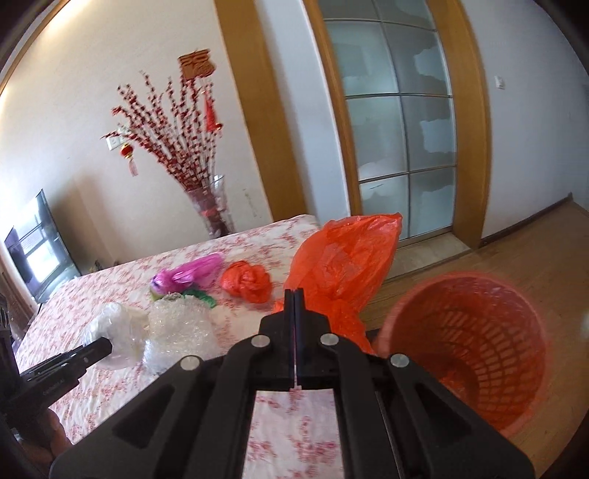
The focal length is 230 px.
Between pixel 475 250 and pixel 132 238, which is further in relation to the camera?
pixel 475 250

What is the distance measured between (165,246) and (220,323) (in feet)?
3.013

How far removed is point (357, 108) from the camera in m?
1.074

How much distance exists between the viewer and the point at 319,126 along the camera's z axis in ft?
2.798

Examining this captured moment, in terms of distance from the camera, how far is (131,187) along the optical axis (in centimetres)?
88.1

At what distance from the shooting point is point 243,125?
0.812m

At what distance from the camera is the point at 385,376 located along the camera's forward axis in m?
0.063

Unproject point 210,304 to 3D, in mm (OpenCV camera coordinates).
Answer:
(-145, 112, 369)

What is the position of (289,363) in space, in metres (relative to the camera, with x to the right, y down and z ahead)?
(-0.001, 0.042, 0.070)

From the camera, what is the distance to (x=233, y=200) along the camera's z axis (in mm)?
977

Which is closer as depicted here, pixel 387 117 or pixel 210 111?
pixel 210 111

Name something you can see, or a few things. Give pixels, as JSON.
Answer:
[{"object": "orange plastic bag", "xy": [346, 265]}, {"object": "screen", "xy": [37, 251]}, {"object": "frosted glass door", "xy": [398, 122]}, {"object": "orange mesh basket", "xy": [468, 346]}]

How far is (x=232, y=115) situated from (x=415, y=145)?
1109 millimetres

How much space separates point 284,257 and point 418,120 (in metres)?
1.311

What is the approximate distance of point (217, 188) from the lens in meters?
0.639

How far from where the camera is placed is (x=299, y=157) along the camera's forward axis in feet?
2.998

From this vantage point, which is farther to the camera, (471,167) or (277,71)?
(471,167)

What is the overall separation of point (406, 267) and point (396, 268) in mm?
76
